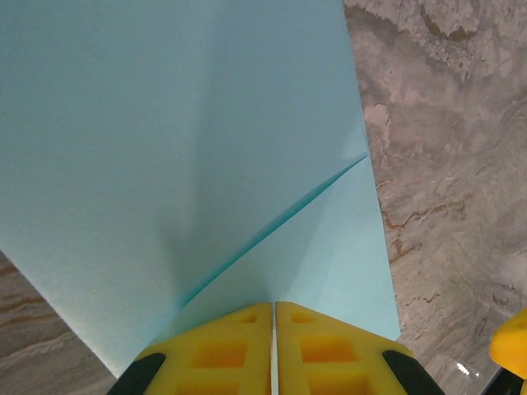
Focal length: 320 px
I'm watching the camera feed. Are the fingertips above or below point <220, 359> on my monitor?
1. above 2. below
1.
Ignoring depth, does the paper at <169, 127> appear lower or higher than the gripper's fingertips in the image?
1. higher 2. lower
1.
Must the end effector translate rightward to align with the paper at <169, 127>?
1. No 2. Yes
1.
